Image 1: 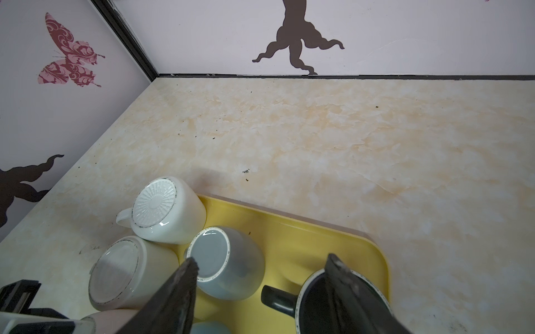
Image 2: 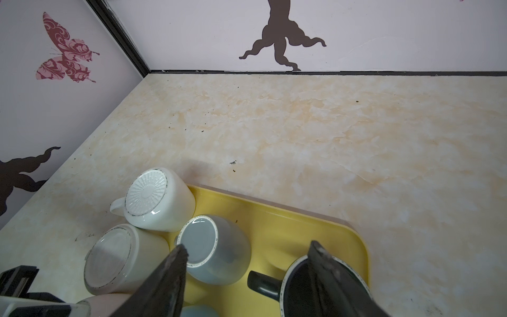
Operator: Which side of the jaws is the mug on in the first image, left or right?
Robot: left
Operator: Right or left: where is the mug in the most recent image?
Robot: left
